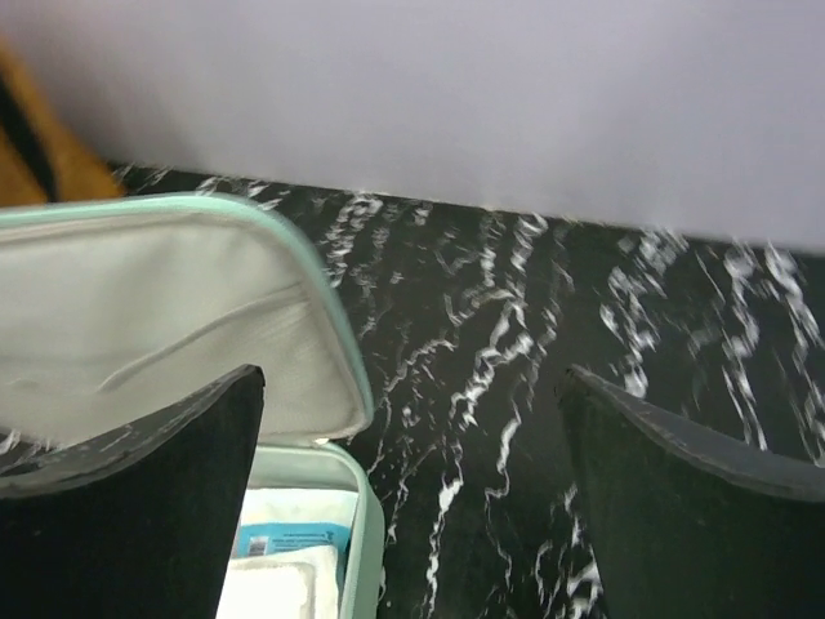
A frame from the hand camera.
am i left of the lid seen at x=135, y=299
No
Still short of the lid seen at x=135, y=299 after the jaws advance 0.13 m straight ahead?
No
